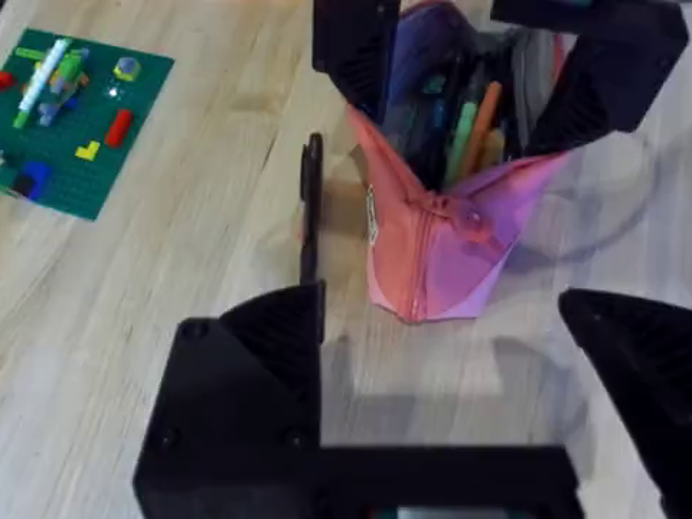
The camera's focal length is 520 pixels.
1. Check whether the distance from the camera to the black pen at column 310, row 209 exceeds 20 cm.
Yes
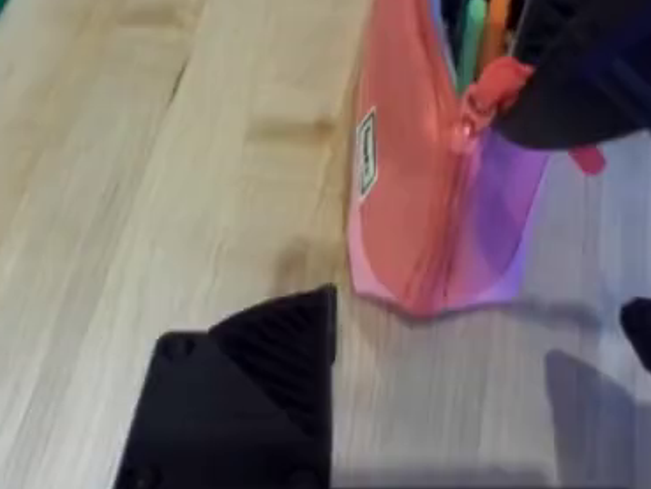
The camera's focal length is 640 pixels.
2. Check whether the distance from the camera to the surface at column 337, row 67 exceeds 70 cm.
No
